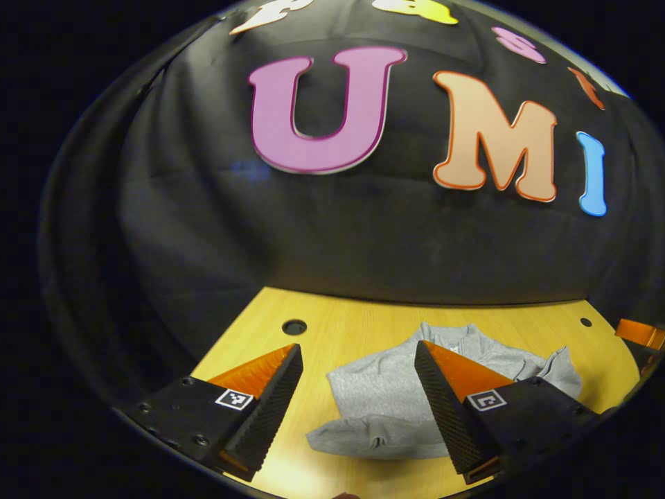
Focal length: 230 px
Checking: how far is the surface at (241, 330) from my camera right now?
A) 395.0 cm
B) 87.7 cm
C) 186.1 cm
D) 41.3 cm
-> D
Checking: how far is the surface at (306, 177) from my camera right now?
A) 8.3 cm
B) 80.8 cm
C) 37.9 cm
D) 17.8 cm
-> C
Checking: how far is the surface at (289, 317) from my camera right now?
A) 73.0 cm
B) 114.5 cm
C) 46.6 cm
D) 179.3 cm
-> C
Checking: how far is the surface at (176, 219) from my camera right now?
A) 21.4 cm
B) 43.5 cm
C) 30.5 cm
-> B
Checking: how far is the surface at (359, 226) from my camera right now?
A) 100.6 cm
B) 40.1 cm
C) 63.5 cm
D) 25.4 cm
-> B
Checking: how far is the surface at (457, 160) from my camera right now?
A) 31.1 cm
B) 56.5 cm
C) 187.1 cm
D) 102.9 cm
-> A
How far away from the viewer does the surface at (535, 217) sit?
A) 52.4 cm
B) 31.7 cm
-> B
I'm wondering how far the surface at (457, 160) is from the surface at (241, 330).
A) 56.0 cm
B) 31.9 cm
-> A
